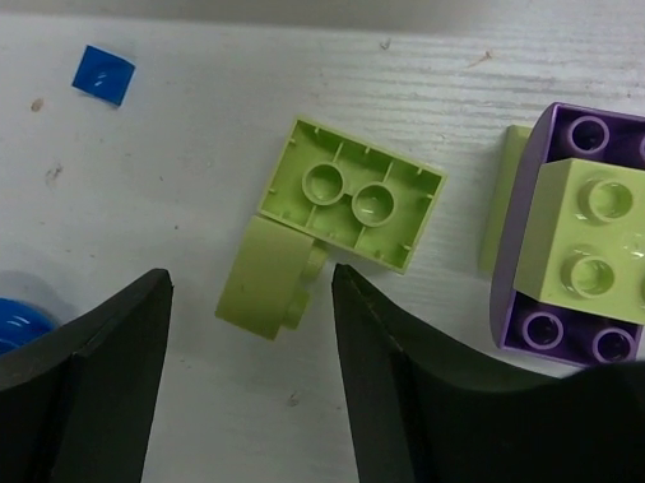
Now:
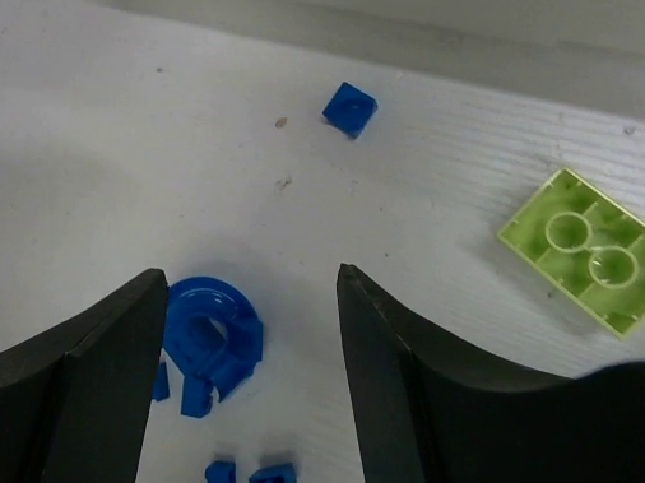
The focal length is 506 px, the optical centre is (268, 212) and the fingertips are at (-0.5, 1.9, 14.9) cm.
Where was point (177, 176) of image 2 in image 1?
out of view
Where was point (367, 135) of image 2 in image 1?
[130, 100]
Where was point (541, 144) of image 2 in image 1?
[305, 76]
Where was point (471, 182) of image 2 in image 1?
[244, 129]
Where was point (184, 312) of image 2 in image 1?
out of view
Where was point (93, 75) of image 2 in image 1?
out of view
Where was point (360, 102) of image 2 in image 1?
[110, 65]
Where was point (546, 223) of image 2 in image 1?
[301, 181]
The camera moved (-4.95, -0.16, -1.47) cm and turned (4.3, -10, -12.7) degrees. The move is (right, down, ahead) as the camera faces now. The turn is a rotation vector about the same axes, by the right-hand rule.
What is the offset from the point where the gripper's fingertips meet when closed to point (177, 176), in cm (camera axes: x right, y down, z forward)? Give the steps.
Same point in image 1: out of view, so can't triangulate
Estimated depth ~ 23.4 cm
Right of the camera = (x - centre x) * depth / focal length = (177 - 268) * 23.4 / 506 = -4.2 cm
Down from the camera = (y - centre y) * depth / focal length = (176 - 212) * 23.4 / 506 = -1.7 cm
Offset = (right, down, depth) - fingertips = (-4.2, -1.7, 23.4) - (-0.5, 1.9, 14.9) = (-3.7, -3.6, 8.5) cm
Between the fingers? no
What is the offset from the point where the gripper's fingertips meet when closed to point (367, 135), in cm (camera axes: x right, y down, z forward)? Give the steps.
Same point in image 1: (130, 100)
Lens distortion: small
Without the rotation = (130, 100) rotated by (-4.3, 10, 12.7) degrees = (245, 125)
Parallax in x = 245 - 367 = -122 px
Pixels from centre = 245 - 268 = -23 px
Depth = (focal length * move right - pixels from centre * move ahead) / parallax = (506 * (-4.95) - (-23) * (-1.47)) / (-122) = (-2504.7 - 33.81) / (-122) = -2538.51 / (-122) = 20.8 cm
Right of the camera = (x - centre x) * depth / focal length = (367 - 268) * 20.8 / 506 = 4.1 cm
Down from the camera = (y - centre y) * depth / focal length = (135 - 212) * 20.8 / 506 = -3.2 cm
Offset = (right, down, depth) - fingertips = (4.1, -3.2, 20.8) - (-0.5, 1.9, 14.9) = (4.6, -5.1, 5.9) cm
Between the fingers? no
